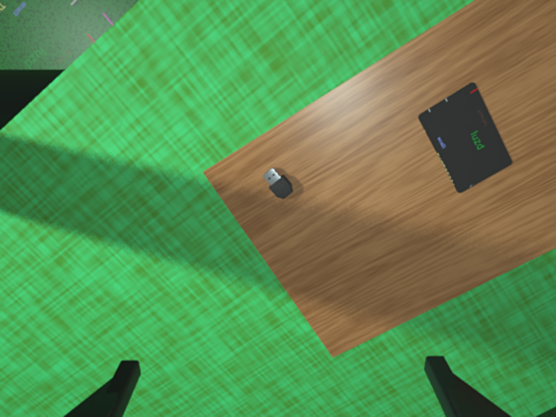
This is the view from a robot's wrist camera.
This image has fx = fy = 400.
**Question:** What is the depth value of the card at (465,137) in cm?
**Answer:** about 36.0 centimeters

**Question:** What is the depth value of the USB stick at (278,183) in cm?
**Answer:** about 36.9 centimeters

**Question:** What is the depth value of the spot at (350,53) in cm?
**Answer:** about 34.0 centimeters

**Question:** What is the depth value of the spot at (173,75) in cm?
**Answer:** about 34.8 centimeters

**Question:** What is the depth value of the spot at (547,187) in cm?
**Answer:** about 37.5 centimeters

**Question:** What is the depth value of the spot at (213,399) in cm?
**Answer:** about 46.4 centimeters

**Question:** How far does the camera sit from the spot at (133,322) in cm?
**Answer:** about 43.1 centimeters

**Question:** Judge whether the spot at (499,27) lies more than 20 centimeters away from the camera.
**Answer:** yes

